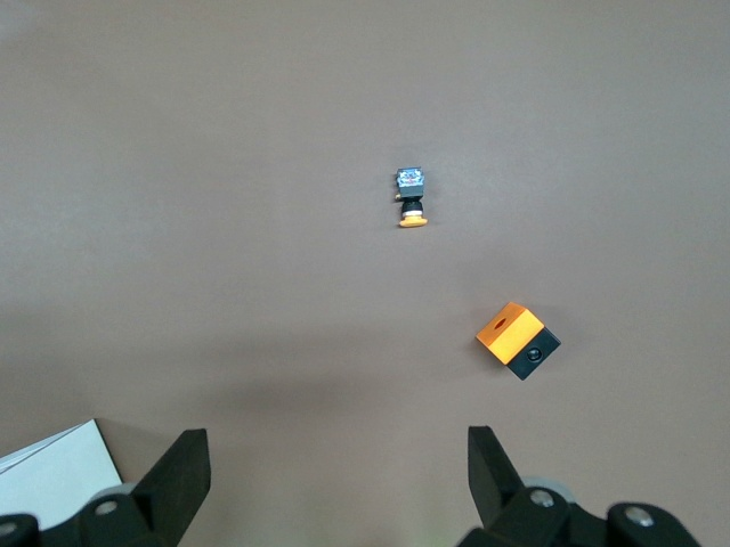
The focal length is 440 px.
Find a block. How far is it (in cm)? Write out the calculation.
Location: (518, 339)
Endpoints: (495, 316), (541, 362)
Apparent size = sqrt((541 - 495)^2 + (362 - 316)^2) = 65 px
True size ≈ 8.8 cm
Depth = focal length * true size / apparent size = 440 * 8.8 / 65 = 59.6 cm
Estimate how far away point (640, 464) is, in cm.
65.0
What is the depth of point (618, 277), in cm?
63.1
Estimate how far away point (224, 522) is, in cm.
67.4
